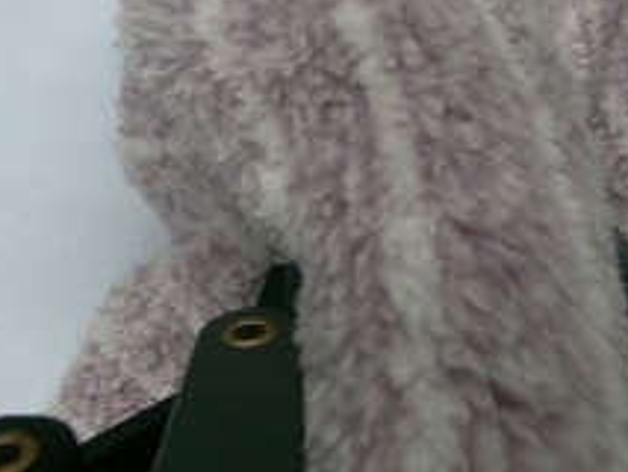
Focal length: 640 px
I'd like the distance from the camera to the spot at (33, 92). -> ~142 mm
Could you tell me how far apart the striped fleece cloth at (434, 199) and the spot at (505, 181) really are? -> ~8 mm
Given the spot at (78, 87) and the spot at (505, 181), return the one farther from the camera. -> The spot at (78, 87)
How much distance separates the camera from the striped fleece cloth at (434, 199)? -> ~67 mm
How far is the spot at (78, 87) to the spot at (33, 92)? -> ~9 mm
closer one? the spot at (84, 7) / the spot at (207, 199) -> The spot at (207, 199)
